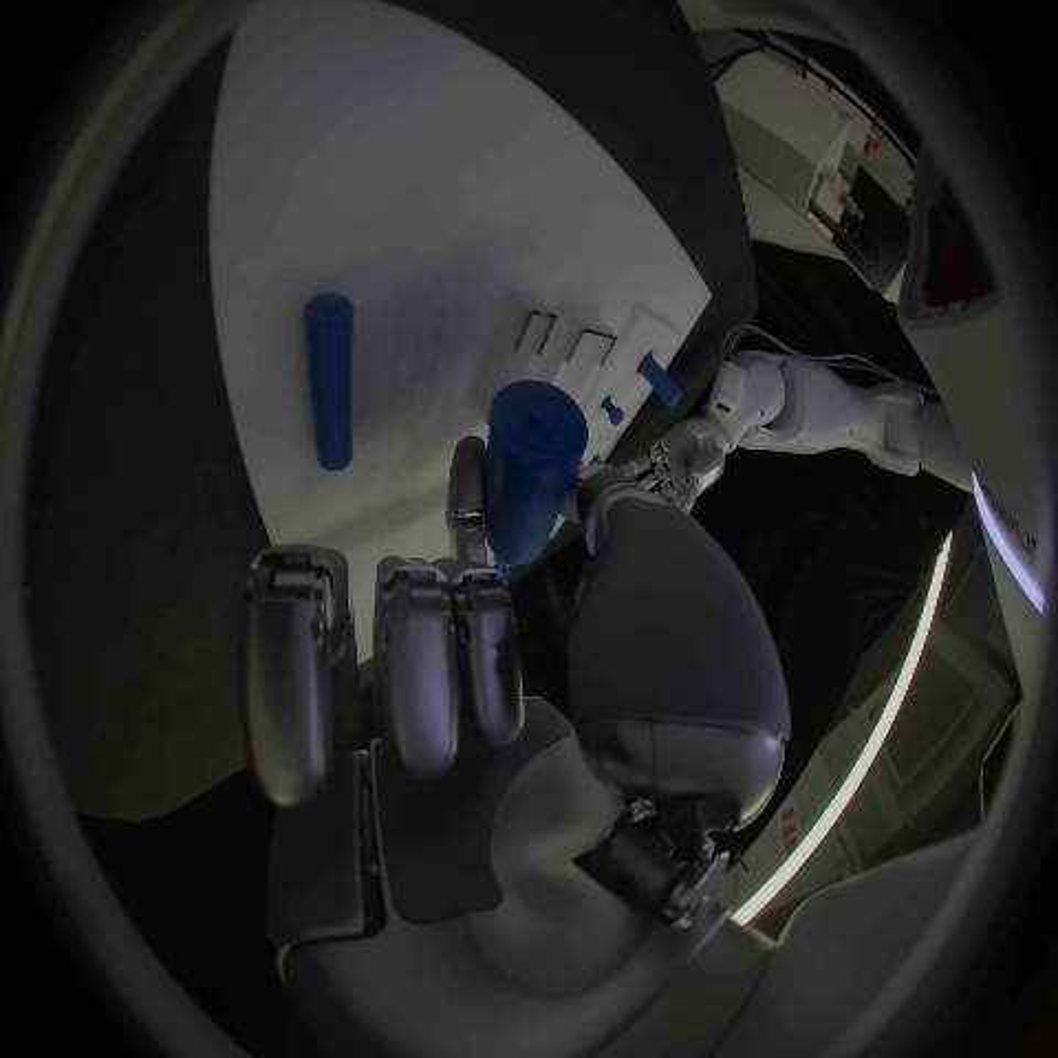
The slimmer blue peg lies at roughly 79 mm from the camera.
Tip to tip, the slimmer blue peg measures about 53 mm.
